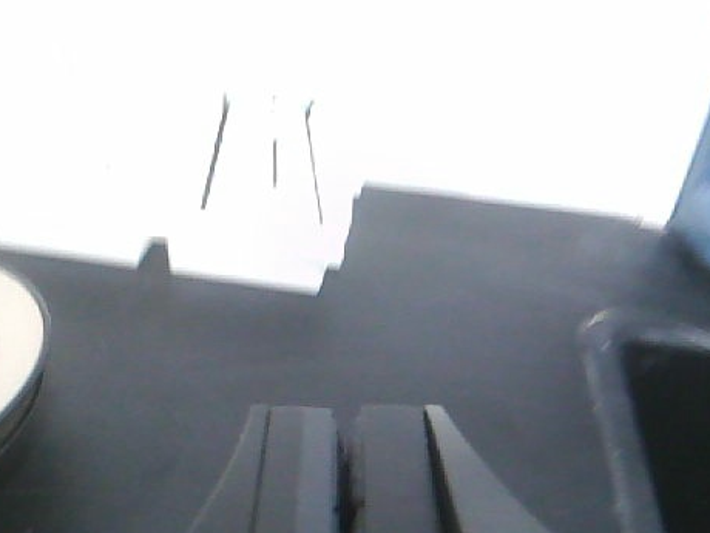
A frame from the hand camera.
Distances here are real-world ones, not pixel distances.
Measure the straight-line distance from the point at [361, 272] to the point at [471, 206]. A rough figure will do. Say it as you would aloud.
Answer: seven inches
How far does the camera sit from the point at [335, 260]? A rough figure will do. Say it as you would aloud.
Answer: twenty-six inches
Depth reading at the point at [587, 413]? A rough figure will do. Say it as you would aloud.
Answer: twenty-two inches
Pick the farther one: the point at [141, 201] or the point at [65, 30].
Answer: the point at [65, 30]
Given the point at [471, 206] and the point at [361, 272], return the one farther from the camera.
Answer: the point at [471, 206]
camera to the point at [372, 254] distance pls
A rough figure will do. Say it as you would aloud.
Answer: twenty-eight inches
how far away is the point at [587, 413] from the point at [335, 260]
A rough figure will do. Say it as you would aloud.
Answer: ten inches
